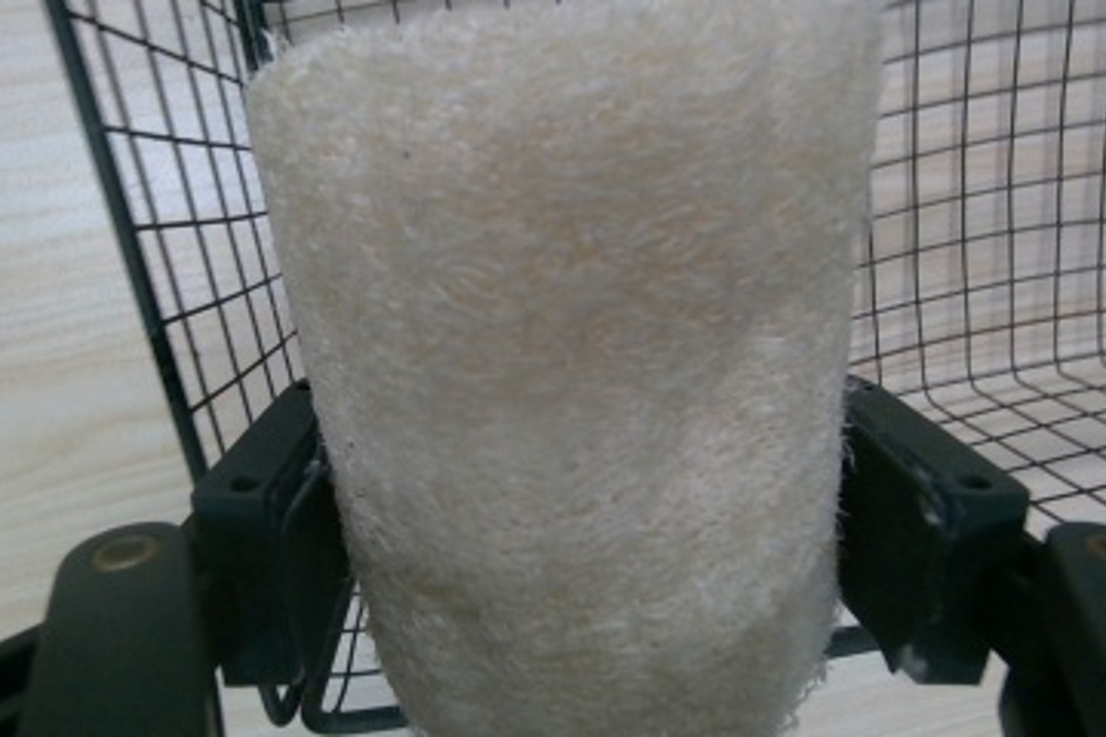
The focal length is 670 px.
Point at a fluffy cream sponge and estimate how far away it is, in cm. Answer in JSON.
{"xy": [563, 176], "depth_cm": 5.0}
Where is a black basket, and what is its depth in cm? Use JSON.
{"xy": [1009, 317], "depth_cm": 19.1}
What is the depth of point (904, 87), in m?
0.171
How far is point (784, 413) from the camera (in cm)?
6.1
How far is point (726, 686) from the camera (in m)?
0.068
